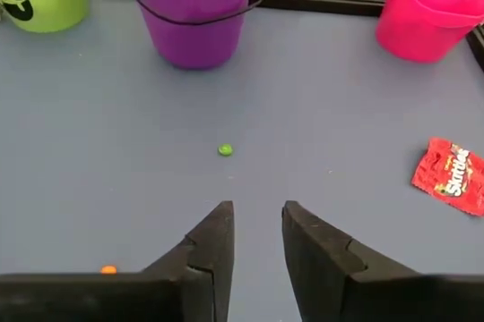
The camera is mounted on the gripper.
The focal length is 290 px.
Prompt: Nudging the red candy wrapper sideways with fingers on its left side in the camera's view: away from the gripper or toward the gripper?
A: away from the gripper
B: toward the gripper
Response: A

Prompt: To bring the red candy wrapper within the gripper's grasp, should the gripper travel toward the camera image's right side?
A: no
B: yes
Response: B

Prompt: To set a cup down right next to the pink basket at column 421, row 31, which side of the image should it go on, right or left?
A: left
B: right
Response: B

